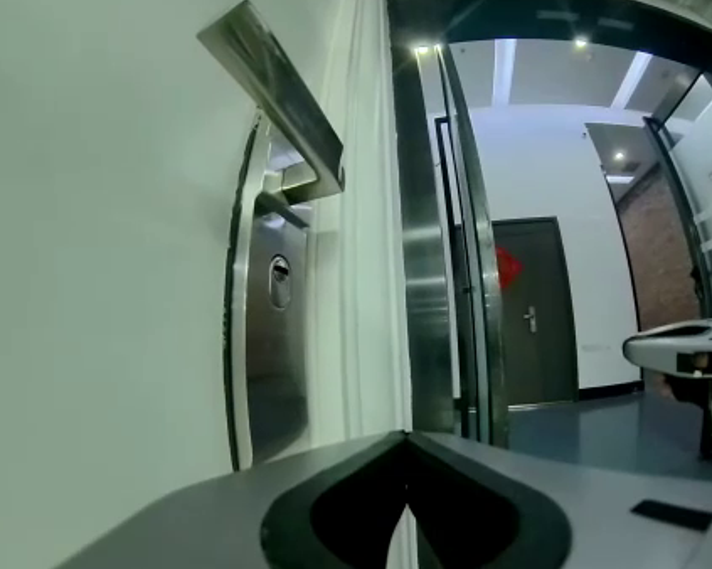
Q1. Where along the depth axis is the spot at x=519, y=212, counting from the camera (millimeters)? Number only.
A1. 2893

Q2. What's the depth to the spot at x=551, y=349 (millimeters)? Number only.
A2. 2460

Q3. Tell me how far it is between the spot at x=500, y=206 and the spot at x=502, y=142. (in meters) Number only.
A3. 1.126

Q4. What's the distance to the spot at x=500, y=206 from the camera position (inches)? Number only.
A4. 117.8

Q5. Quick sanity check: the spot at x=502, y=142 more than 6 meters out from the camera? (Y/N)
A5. N

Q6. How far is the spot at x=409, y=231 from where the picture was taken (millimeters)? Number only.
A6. 527

